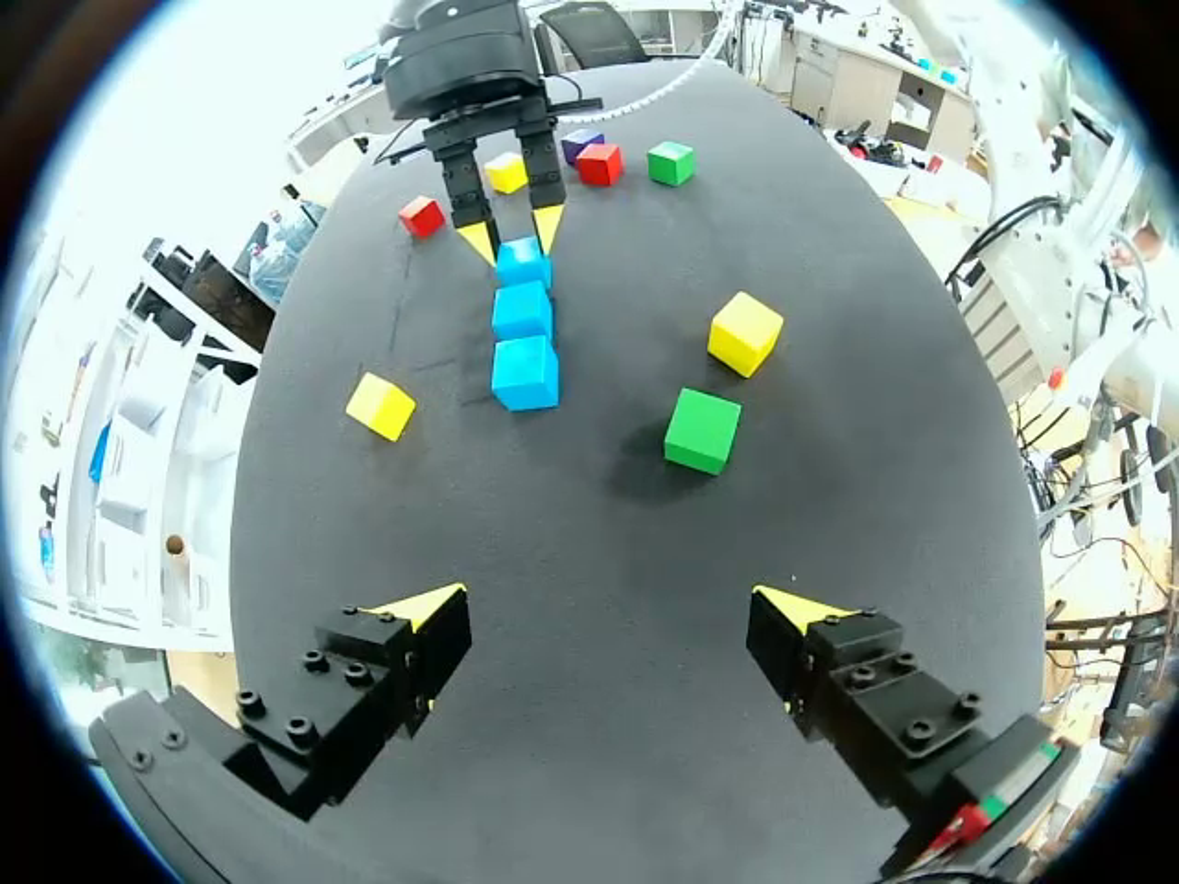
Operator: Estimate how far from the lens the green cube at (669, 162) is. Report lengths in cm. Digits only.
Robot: 25.6
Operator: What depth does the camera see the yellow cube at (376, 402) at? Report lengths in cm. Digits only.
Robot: 20.8
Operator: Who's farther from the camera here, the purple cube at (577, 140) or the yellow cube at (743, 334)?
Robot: purple cube
